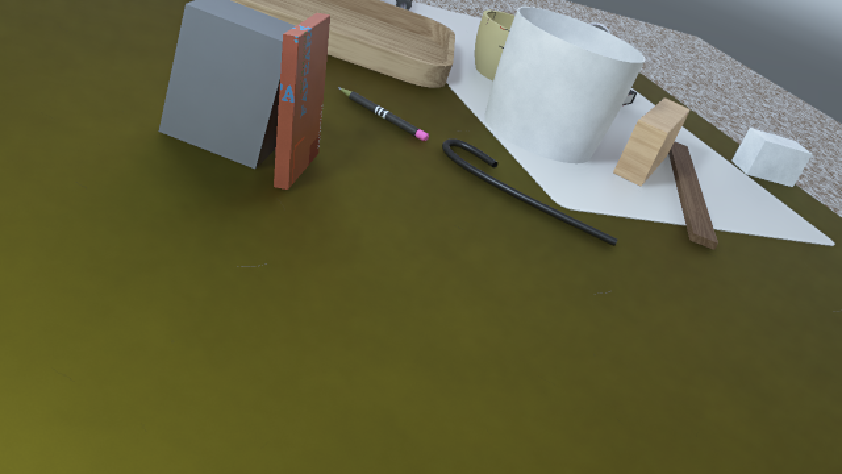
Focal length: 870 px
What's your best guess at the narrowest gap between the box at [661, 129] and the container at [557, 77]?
2 cm.

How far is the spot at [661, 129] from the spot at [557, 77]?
13 cm.

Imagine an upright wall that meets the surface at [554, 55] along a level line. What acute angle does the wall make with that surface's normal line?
89 deg.

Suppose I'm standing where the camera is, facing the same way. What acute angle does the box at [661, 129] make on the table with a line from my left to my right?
64 deg.

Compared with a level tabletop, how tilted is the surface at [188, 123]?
90 deg.

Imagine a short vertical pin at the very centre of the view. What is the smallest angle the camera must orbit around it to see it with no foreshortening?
26 deg.

